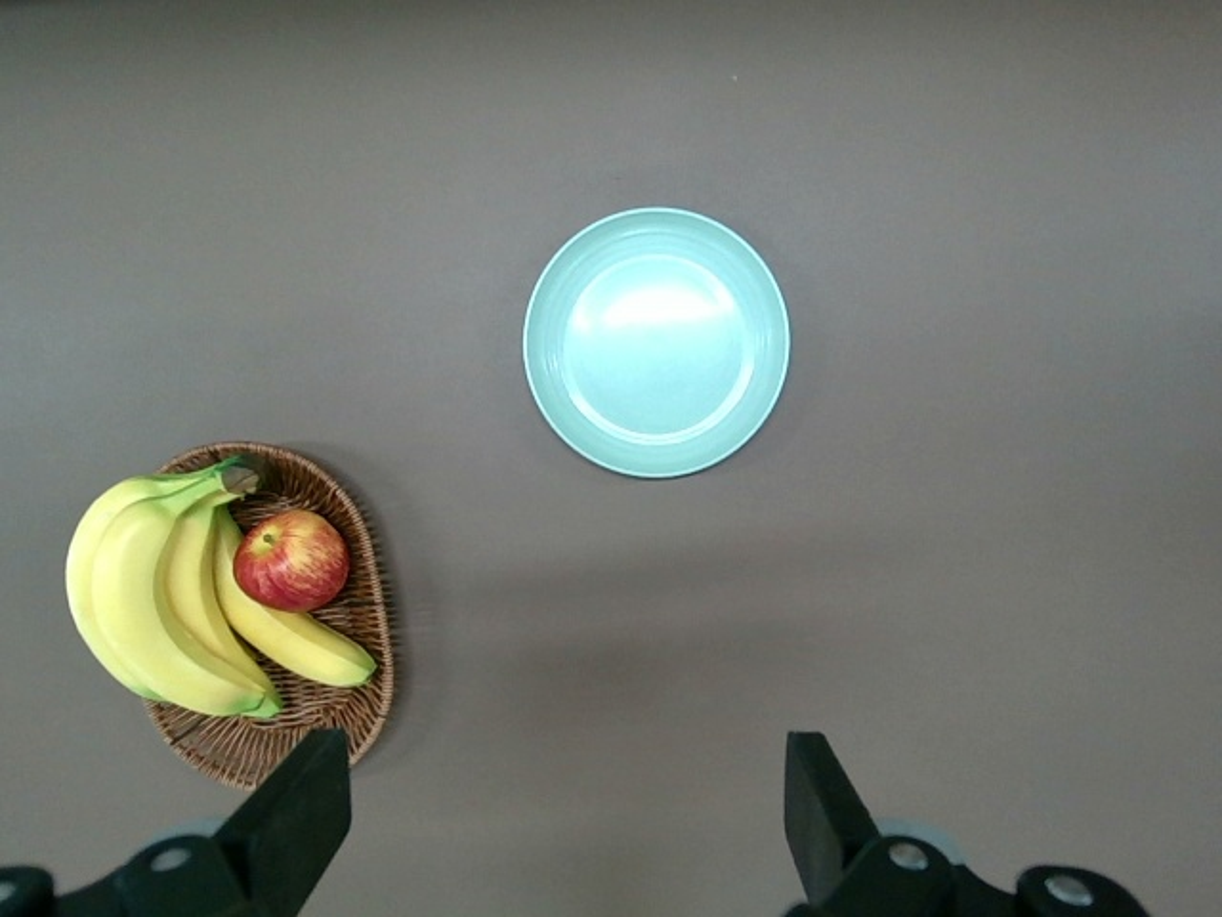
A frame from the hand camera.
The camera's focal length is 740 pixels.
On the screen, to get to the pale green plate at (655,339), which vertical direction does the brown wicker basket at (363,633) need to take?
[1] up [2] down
1
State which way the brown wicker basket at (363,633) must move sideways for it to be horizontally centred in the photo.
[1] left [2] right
2
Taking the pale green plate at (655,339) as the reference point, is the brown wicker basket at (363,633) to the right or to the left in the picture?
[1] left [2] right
1
